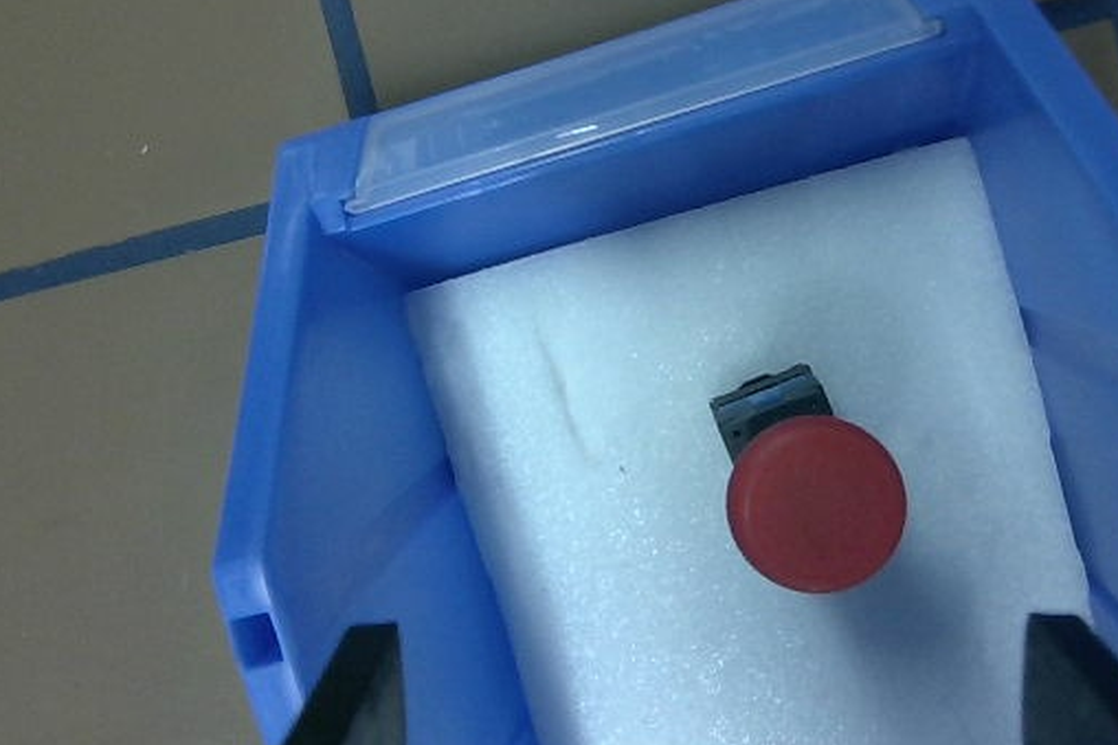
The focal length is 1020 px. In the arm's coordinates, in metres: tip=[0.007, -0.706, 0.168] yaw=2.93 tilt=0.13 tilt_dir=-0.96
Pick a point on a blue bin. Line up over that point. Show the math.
Blue bin: pixel (914, 45)
Going straight down, the gripper lands at: (716, 461)
Offset right in the image ~ 0.051 m
Offset up in the image ~ 0.111 m
Image right, in the arm's axes = (cos(yaw), sin(yaw)) = (cos(2.93), sin(2.93)) = (-0.978, 0.210)
Image up, in the arm's axes = (-sin(yaw), cos(yaw)) = (-0.210, -0.978)
Move = offset right * image right + offset up * image up = 0.051 * (-0.978, 0.210) + 0.111 * (-0.210, -0.978) = (-0.073, -0.098) m
Target = tip + move = (0.007, -0.706) + (-0.073, -0.098) = (-0.066, -0.804) m
Length of the move = sqrt((-0.073)**2 + (-0.098)**2) = 0.122 m
Already lined up (within 0.02 m)? 0.122 >= 0.02, so no
